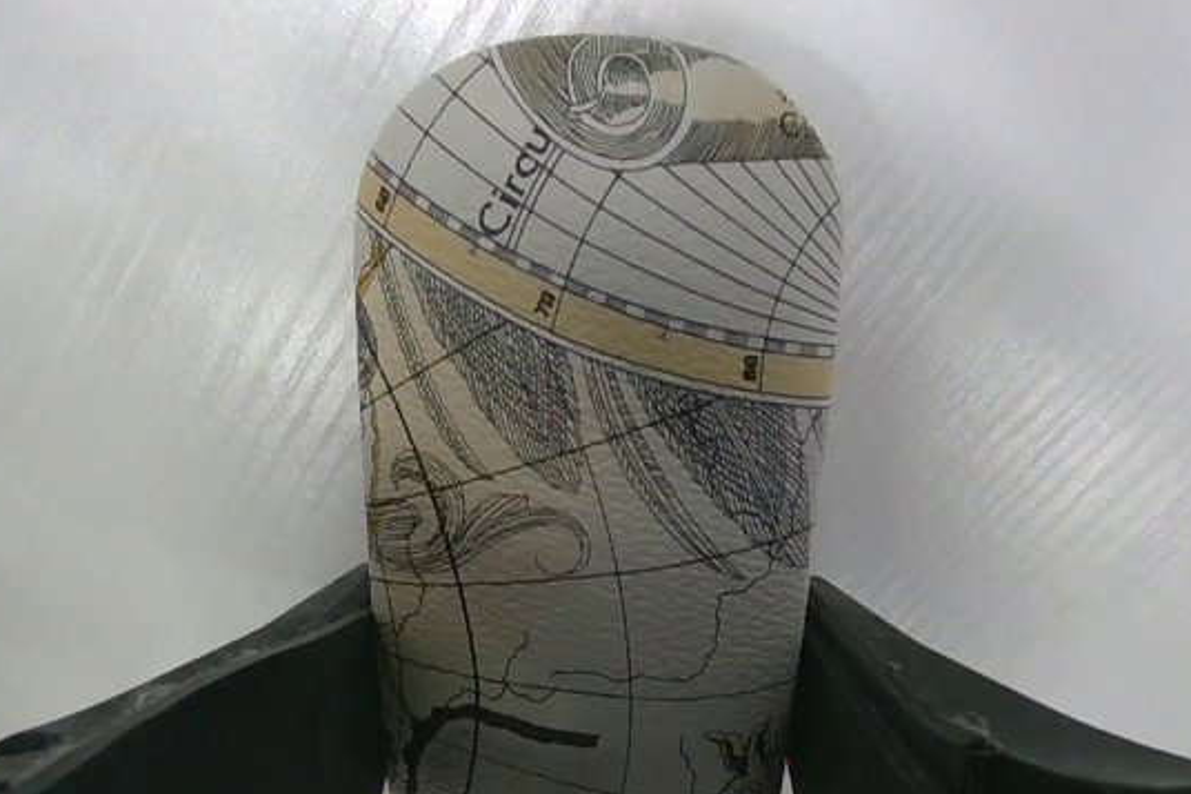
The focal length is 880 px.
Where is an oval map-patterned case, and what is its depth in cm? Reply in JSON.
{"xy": [601, 214], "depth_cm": 9.4}
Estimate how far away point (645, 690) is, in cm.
10.9
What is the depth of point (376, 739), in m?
0.125
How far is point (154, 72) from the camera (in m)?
0.119
